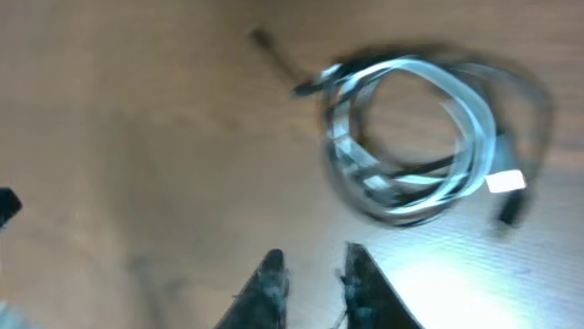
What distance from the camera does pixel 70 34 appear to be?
2.038 feet

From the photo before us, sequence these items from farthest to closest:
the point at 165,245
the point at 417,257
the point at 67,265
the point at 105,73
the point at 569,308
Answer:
the point at 67,265, the point at 105,73, the point at 165,245, the point at 417,257, the point at 569,308

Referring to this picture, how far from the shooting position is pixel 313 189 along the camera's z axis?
14.82 inches

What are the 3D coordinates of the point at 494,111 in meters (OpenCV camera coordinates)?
(0.146, -0.038, 0.277)

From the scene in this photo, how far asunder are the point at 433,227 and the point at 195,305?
32.0cm

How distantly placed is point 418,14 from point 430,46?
0.093ft

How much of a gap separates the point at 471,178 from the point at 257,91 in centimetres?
22.1

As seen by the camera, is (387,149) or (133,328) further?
(133,328)

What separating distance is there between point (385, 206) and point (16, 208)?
0.259m

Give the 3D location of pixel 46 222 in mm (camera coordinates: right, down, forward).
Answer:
(-437, 103, 723)

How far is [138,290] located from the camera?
0.570 metres

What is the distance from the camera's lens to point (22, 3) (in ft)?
2.331

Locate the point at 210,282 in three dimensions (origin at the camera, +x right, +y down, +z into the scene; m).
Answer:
(-0.096, 0.138, 0.477)

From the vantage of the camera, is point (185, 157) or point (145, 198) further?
point (145, 198)

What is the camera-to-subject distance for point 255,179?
41.9 centimetres

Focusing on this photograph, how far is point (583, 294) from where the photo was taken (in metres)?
0.257

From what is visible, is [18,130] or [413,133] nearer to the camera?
[413,133]

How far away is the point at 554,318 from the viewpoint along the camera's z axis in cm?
26.9

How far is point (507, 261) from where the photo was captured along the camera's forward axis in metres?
0.283

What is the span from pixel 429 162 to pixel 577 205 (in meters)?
0.101

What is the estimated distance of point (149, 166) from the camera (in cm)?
52.6

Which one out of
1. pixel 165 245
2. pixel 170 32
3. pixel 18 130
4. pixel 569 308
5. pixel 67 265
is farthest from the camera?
pixel 18 130

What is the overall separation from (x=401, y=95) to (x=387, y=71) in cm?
2.4
